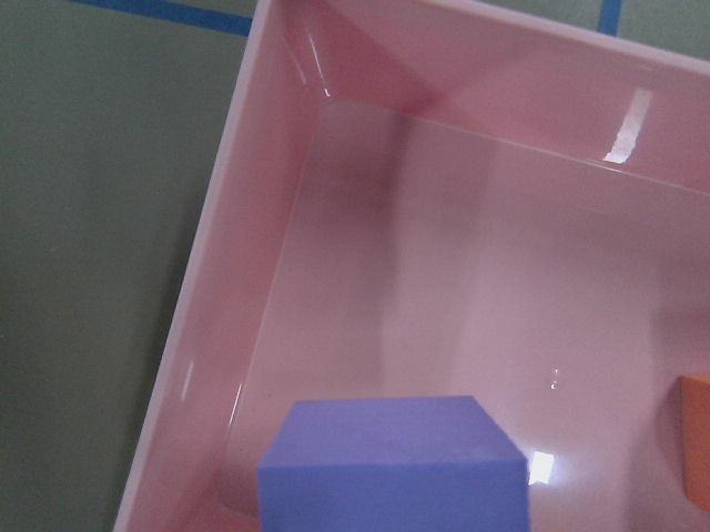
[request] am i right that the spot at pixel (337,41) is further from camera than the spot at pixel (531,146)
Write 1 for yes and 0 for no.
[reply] 0
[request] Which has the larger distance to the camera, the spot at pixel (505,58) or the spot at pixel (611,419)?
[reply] the spot at pixel (611,419)
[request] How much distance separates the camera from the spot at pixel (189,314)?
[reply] 17.4 centimetres
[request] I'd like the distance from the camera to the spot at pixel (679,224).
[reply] 26.2 centimetres
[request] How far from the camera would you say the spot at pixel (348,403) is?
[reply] 15.6 centimetres
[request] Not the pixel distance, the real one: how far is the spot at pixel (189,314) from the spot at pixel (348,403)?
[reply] 6.3 centimetres
